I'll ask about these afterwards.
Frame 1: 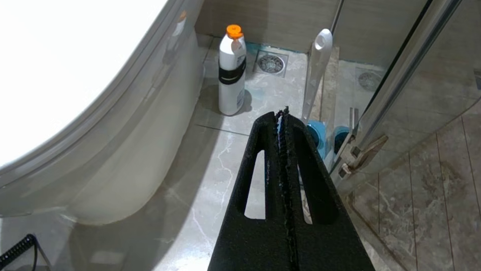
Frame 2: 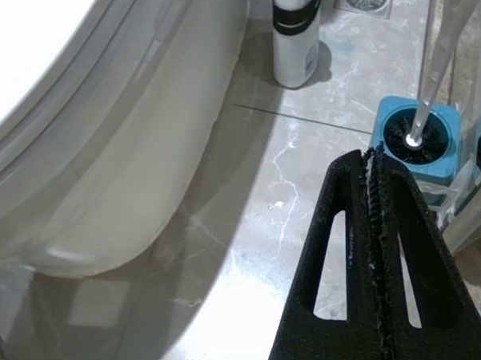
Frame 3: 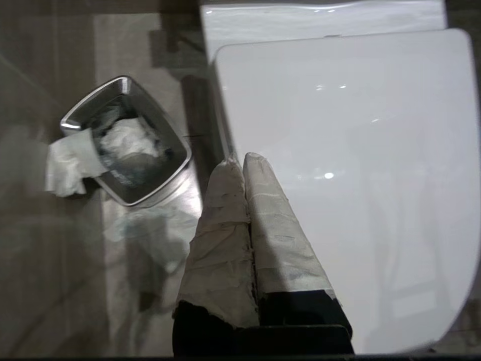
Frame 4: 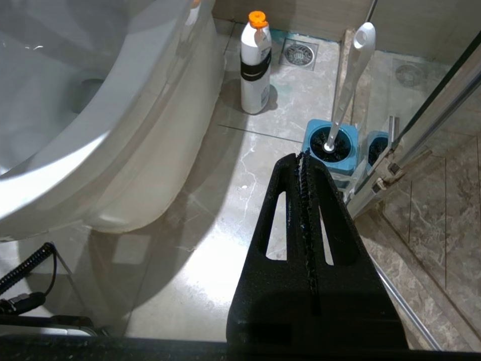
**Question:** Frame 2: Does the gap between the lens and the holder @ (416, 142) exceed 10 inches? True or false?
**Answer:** True.

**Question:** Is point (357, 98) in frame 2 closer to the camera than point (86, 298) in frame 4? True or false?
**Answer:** False.

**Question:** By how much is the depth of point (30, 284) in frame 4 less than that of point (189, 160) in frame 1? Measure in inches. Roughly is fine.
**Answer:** 5

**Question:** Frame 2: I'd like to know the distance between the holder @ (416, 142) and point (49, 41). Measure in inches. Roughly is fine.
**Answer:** 16

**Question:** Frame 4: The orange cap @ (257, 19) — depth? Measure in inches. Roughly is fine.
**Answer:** 23

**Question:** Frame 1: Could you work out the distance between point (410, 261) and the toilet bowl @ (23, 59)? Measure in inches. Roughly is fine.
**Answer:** 29

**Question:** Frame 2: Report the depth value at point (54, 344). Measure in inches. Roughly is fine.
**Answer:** 27

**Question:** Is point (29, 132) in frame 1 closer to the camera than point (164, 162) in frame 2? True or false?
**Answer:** True.

